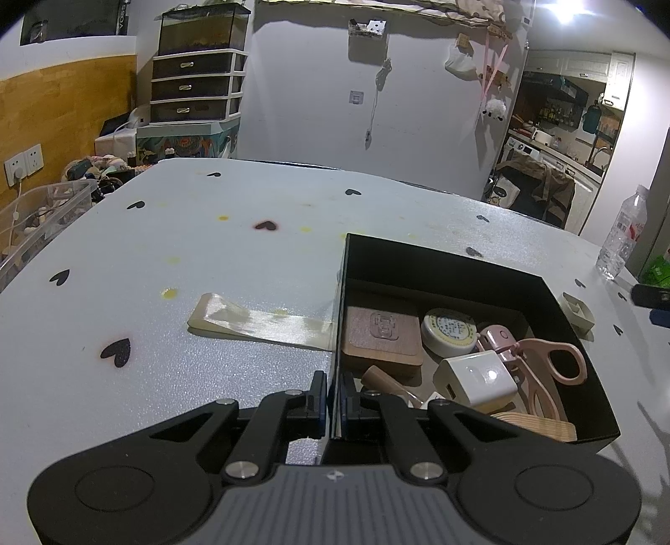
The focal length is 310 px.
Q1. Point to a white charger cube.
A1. <475, 380>

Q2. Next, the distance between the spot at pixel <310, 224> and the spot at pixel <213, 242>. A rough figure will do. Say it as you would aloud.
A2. one hundred twenty-eight millimetres

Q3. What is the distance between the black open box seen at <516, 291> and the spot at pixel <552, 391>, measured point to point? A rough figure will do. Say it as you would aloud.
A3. one hundred four millimetres

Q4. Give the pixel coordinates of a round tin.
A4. <448, 331>

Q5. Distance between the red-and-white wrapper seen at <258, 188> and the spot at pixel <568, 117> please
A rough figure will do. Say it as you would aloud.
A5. red-and-white wrapper not visible

